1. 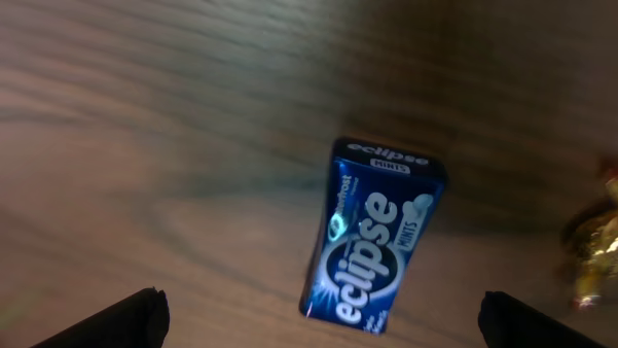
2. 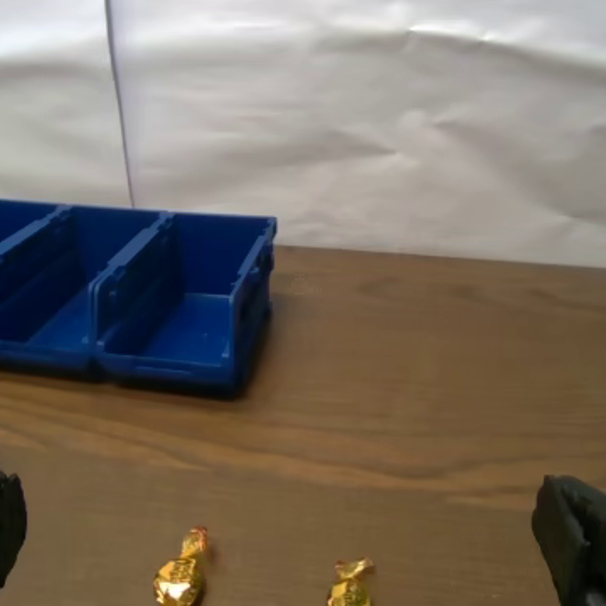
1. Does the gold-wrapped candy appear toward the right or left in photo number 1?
right
